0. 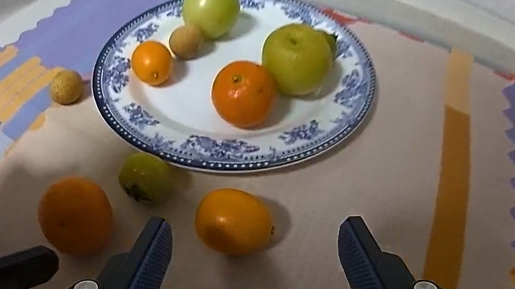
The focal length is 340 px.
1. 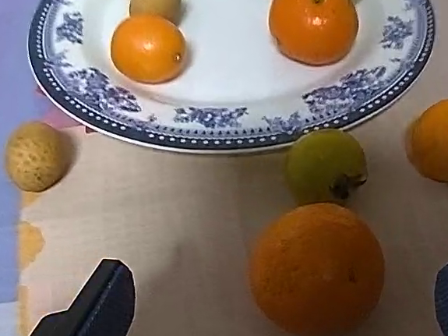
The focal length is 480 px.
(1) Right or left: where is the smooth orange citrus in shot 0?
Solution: left
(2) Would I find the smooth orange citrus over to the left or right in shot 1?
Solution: right
